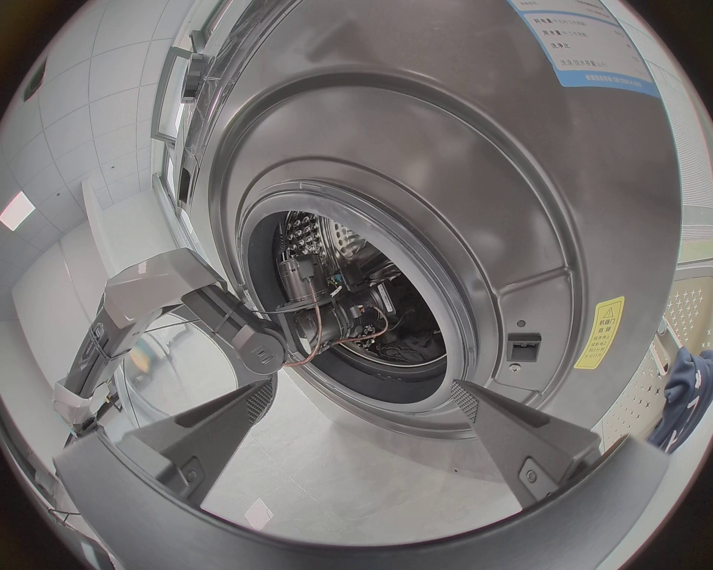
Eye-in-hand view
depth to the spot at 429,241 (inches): 4
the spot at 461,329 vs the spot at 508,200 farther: spot at 461,329
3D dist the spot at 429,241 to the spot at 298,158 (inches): 4
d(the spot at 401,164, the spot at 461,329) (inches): 4
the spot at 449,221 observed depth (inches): 4
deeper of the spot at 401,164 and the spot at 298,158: spot at 298,158
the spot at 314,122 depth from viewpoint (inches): 4
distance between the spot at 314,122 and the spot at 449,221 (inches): 4
